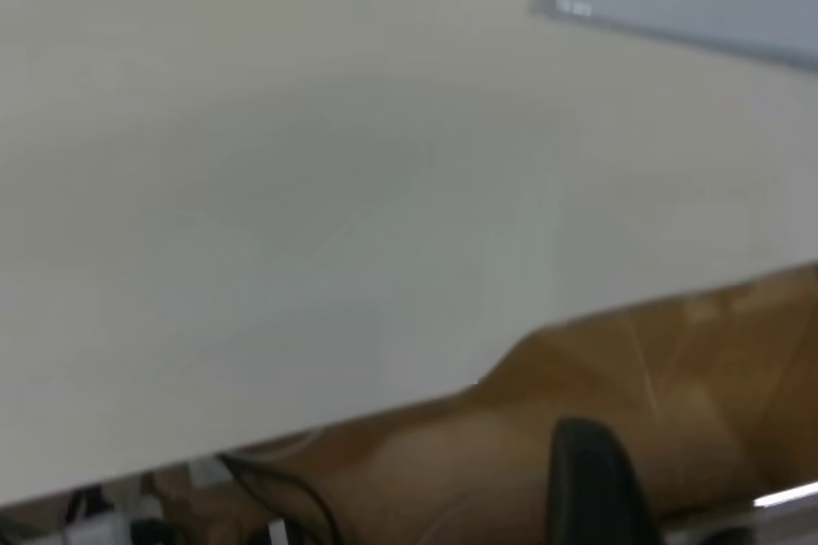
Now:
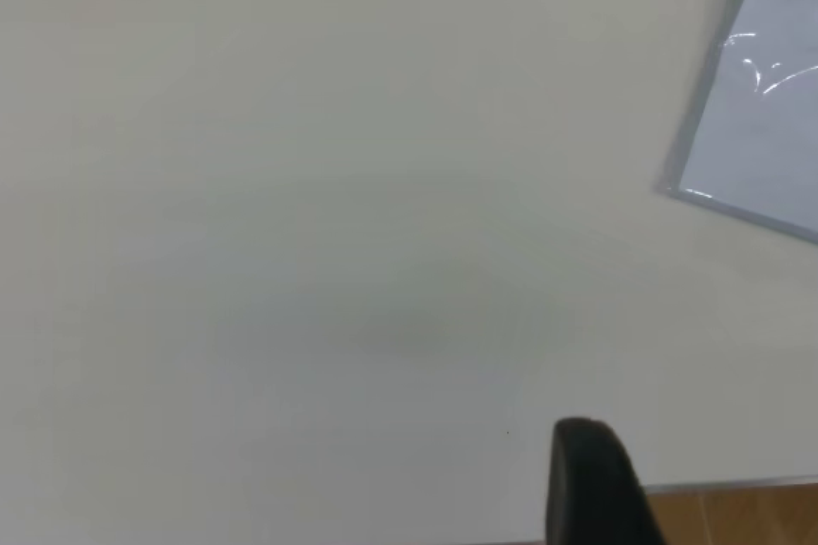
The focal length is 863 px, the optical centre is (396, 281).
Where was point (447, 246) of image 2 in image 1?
[321, 104]
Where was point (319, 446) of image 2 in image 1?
[223, 341]
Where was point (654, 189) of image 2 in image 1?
[530, 10]
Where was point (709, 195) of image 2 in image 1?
[589, 6]
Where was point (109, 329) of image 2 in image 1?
out of view
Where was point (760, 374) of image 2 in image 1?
[651, 194]
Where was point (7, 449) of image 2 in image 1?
out of view
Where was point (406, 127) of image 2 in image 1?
out of view
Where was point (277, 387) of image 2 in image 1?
[167, 287]
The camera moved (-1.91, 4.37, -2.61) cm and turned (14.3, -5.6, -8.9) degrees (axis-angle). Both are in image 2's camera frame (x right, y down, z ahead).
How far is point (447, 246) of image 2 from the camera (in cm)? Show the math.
Match in image 1: (321, 104)
Lens distortion: small
Corrected for the turn = (321, 104) rotated by (-14.3, 5.6, 8.9) degrees = (417, 319)
Parallax in y = 319 - 246 = 73 px
Pixels from centre = 319 - 281 = 38 px
Depth = (focal length * move down - pixels from centre * move ahead) / parallax = (863 * 4.37 - 38 * (-2.61)) / 73 = (3771.31 - (-99.18)) / 73 = 3870.49 / 73 = 53.0 cm
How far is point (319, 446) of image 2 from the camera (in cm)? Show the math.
Match in image 1: (223, 341)
Lens distortion: small
Corrected for the turn = (223, 341) rotated by (-14.3, 5.6, 8.9) degrees = (279, 540)
Parallax in y = 540 - 446 = 94 px
Pixels from centre = 540 - 281 = 259 px
Depth = (focal length * move down - pixels from centre * move ahead) / parallax = (863 * 4.37 - 259 * (-2.61)) / 94 = (3771.31 - (-675.99)) / 94 = 4447.3 / 94 = 47.3 cm
